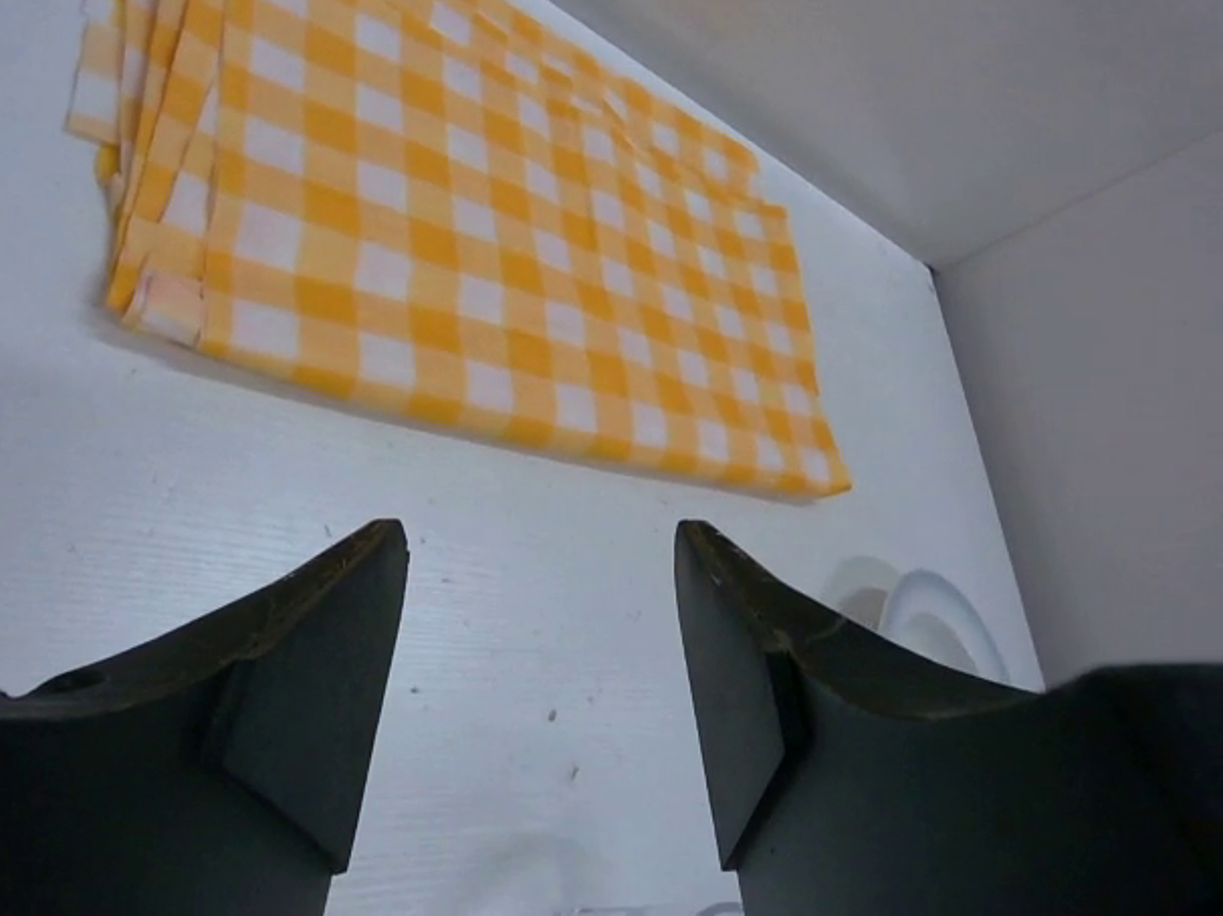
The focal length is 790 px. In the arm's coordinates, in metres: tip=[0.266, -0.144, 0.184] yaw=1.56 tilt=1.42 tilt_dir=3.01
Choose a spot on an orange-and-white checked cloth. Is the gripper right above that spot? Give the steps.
Orange-and-white checked cloth: pixel (390, 198)
Where the gripper would land: (245, 685)
Error right in the picture ≈ 0.017 m
Error up in the picture ≈ 0.226 m
Picture right, in the arm's axes = (cos(yaw), sin(yaw)) = (cos(1.56), sin(1.56)) = (0.011, 1.000)
Picture up, in the arm's axes = (-sin(yaw), cos(yaw)) = (-1.000, 0.011)
Move = error right × picture right + error up × picture up = 0.017 × (0.011, 1.000) + 0.226 × (-1.000, 0.011) = (-0.226, 0.019) m
Goal = tip + move = (0.266, -0.144) + (-0.226, 0.019) = (0.040, -0.125) m
Distance to move = √((-0.226)² + 0.019²) = 0.227 m
Lined up (within 0.02 m)? 0.227 ≥ 0.02, so no
